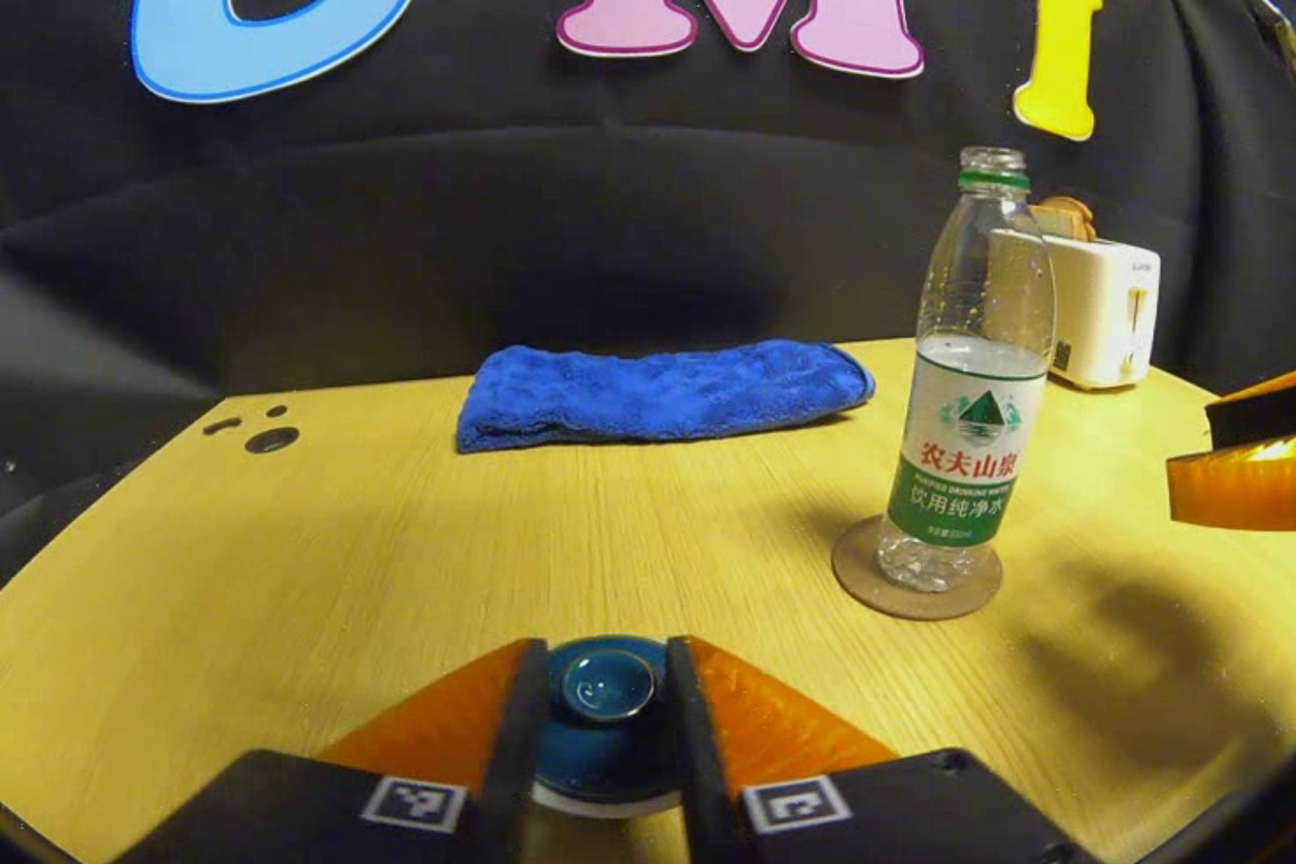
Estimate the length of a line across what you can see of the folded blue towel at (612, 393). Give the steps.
Physical size ~ 33.9 cm
Edges: (465, 401), (873, 379)
Size in the image = sqrt((873 - 465)**2 + (401 - 379)**2) = 409 px
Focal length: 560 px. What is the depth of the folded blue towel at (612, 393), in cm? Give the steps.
Depth = focal length * physical size / size in the image = 560 * 33.9 / 409 = 46.4 cm
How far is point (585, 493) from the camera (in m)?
0.357
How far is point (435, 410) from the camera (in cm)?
51.6
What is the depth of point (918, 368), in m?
0.212
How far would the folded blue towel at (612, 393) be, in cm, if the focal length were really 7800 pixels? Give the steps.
Depth = focal length * physical size / size in the image = 7800 * 33.9 / 409 = 646.5 cm
